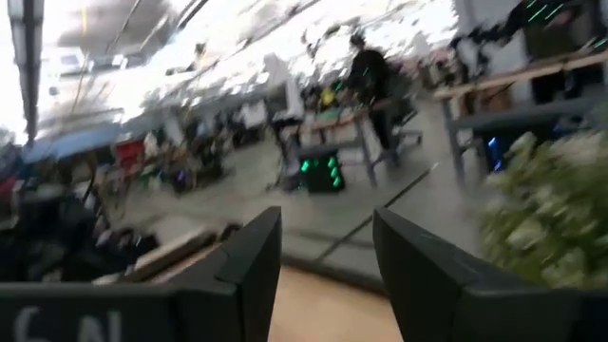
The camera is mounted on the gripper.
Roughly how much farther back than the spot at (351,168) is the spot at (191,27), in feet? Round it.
2ft
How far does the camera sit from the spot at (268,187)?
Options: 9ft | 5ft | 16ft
16ft
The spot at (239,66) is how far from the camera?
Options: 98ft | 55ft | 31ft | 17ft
17ft
